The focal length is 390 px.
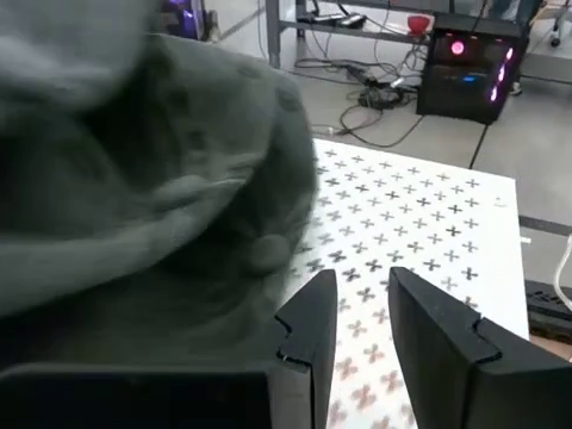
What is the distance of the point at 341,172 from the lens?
21.1 cm

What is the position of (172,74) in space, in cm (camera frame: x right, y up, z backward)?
(-4.2, 5.2, -14.6)

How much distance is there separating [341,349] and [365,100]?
85.37 inches

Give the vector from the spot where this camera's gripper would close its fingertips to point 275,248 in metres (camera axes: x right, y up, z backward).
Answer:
(-0.025, 0.007, -0.037)

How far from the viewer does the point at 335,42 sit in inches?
110.87

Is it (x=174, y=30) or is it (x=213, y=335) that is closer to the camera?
(x=213, y=335)

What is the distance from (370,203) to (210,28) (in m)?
2.768

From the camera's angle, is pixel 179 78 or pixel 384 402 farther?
pixel 179 78

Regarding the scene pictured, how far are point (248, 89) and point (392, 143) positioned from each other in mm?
1874

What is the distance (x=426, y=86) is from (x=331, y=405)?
2.189 meters

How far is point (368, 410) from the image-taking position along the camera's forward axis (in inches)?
4.81

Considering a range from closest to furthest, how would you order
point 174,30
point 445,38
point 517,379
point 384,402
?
1. point 517,379
2. point 384,402
3. point 445,38
4. point 174,30

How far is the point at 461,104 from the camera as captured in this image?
2064 mm

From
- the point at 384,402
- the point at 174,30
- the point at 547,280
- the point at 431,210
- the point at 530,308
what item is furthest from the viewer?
the point at 174,30

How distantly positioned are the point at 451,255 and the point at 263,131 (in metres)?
0.099

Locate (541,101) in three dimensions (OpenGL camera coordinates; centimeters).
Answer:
(163.6, 72.2, -228.0)

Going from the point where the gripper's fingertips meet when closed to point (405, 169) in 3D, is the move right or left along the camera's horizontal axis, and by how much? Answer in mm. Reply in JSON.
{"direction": "right", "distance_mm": 47}

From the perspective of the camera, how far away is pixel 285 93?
0.541 feet

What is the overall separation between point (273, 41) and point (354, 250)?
263.1 centimetres

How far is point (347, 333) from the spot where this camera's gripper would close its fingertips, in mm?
44

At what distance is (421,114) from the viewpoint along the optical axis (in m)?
2.133

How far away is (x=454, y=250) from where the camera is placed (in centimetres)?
16.9

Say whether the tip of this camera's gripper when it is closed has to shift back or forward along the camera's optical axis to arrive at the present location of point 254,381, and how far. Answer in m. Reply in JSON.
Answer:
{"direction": "back", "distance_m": 0.073}

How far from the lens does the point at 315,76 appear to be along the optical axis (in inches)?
96.81

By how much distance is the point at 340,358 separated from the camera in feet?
0.446

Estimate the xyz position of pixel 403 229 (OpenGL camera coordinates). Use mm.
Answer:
(57, -7, -179)

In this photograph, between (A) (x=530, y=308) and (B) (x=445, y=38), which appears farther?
(B) (x=445, y=38)
